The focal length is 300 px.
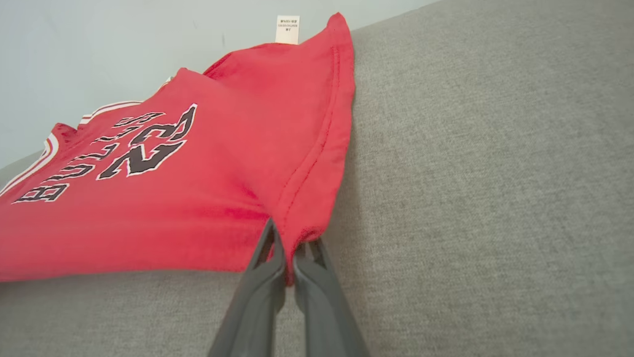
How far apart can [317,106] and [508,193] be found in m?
0.13

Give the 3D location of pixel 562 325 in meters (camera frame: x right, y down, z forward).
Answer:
(0.084, 0.050, 0.099)

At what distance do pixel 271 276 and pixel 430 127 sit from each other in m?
0.14

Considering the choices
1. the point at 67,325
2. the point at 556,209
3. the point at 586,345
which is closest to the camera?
the point at 586,345

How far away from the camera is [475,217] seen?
0.440 feet

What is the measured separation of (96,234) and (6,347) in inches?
4.27

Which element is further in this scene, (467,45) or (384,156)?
(467,45)

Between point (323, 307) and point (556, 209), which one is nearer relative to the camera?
point (323, 307)

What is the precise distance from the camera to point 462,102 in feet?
0.62

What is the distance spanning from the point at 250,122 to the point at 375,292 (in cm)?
14.1

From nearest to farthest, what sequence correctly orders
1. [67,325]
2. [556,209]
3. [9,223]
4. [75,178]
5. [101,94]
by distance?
[556,209]
[67,325]
[9,223]
[75,178]
[101,94]

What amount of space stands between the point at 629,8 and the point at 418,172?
0.20 meters

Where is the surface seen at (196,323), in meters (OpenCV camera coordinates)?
(-0.060, 0.072, 0.140)

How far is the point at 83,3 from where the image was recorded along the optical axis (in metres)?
0.50

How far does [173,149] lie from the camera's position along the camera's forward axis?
0.23m

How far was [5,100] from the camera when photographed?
60.8 cm

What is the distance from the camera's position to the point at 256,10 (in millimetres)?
507

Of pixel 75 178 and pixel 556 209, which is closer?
pixel 556 209

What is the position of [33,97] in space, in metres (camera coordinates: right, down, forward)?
(-0.593, -0.172, 0.604)

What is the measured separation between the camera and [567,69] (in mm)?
183

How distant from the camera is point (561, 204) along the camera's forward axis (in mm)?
127

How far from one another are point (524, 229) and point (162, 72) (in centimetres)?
62.2

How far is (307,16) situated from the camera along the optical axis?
0.51 meters
